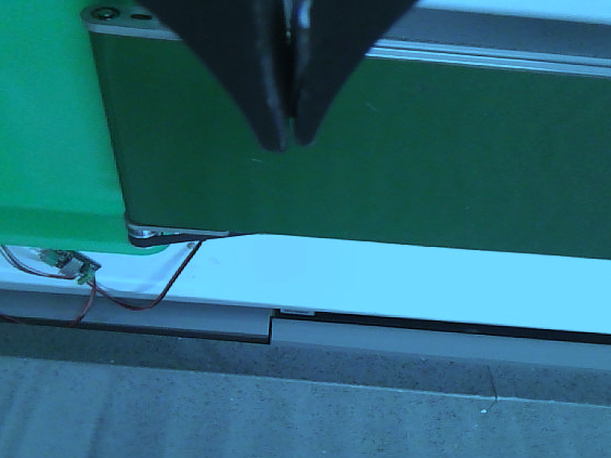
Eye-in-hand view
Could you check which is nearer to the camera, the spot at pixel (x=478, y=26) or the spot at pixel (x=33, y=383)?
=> the spot at pixel (x=478, y=26)
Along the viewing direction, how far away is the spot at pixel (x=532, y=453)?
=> 24.3 inches
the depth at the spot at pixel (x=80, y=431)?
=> 24.1 inches
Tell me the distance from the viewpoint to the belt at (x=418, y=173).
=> 14.3 inches
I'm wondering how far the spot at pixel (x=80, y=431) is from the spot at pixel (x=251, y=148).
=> 17.7 inches
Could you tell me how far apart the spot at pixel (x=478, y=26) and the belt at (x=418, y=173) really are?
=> 3.8 inches
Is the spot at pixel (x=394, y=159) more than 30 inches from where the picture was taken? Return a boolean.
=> false
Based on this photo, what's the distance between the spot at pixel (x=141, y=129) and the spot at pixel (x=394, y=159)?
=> 6.5 inches
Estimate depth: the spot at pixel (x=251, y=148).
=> 13.9 inches
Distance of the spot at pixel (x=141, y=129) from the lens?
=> 13.5 inches
